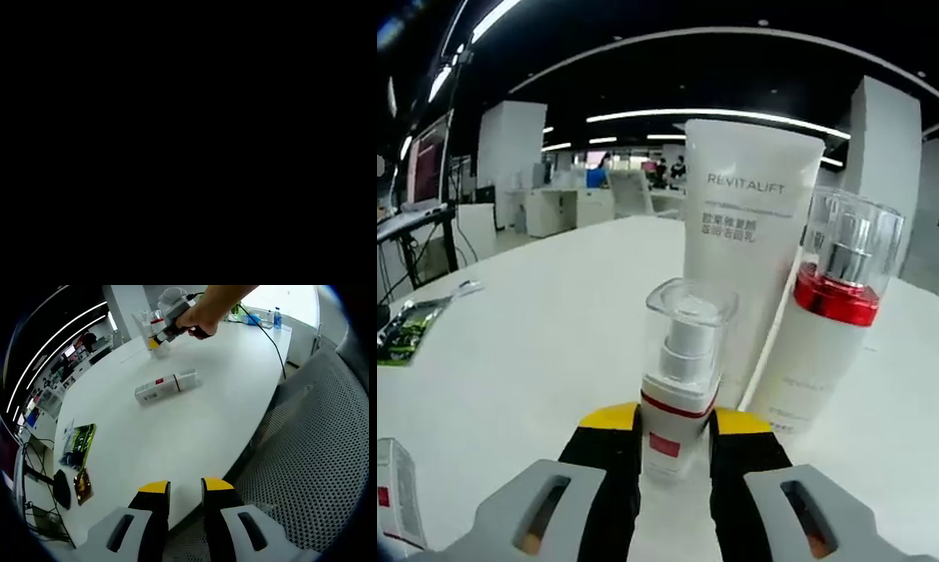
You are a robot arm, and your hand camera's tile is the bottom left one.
> Grasp planning: width of the carton near column 167, row 386?
0.037 m
